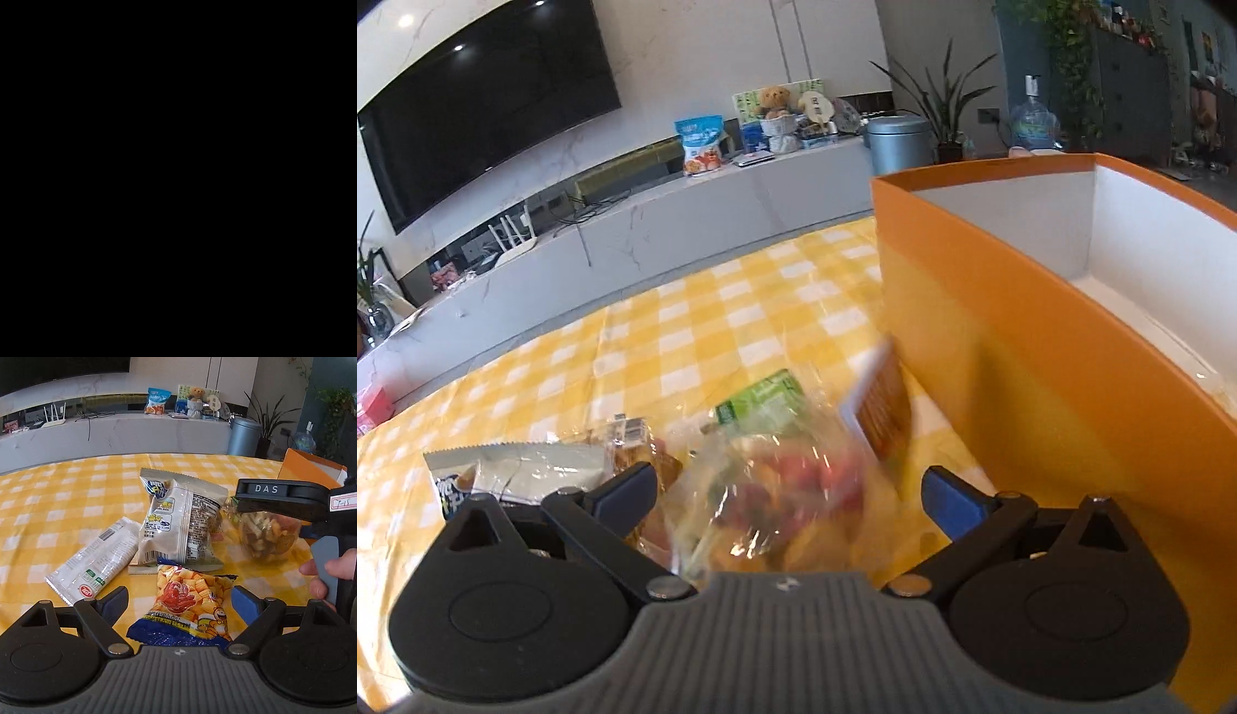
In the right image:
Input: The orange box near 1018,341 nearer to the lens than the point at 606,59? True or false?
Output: true
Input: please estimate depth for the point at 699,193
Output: Around 1.349 meters.
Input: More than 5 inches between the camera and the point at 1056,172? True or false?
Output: true
